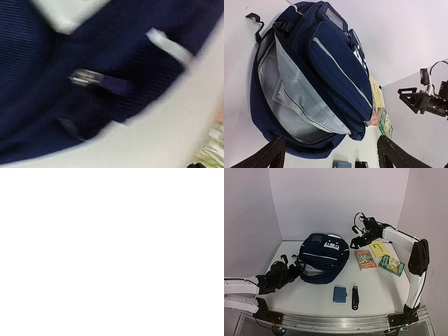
Operator: Tell me if point x=39, y=163 is beyond 10 centimetres from the camera.
A. No
B. Yes
Robot: B. Yes
Operator: Where along the depth axis is point x=186, y=158, counting from the camera?
A. 42.9 centimetres
B. 64.3 centimetres
C. 28.6 centimetres
D. 96.4 centimetres
Robot: C. 28.6 centimetres
Operator: Find the depth of point x=138, y=161.
A. 16.9 centimetres
B. 28.7 centimetres
C. 48.9 centimetres
Robot: B. 28.7 centimetres
Operator: From where this photo was taken, how far away is point x=152, y=126?
A. 29.1 centimetres
B. 18.5 centimetres
Robot: A. 29.1 centimetres
Operator: What's the depth to point x=221, y=161?
A. 26.0 centimetres
B. 73.9 centimetres
C. 15.5 centimetres
D. 43.9 centimetres
Robot: A. 26.0 centimetres
Operator: how far away is point x=99, y=140 from point x=138, y=161
A. 2.1 centimetres
B. 4.5 centimetres
Robot: B. 4.5 centimetres
Operator: So is point x=203, y=132 further from the camera than 36 centimetres, would you say?
A. Yes
B. No
Robot: B. No
Operator: Taking depth into account, what's the distance between point x=186, y=158 and point x=39, y=163?
A. 8.2 centimetres
B. 15.2 centimetres
C. 28.2 centimetres
Robot: B. 15.2 centimetres
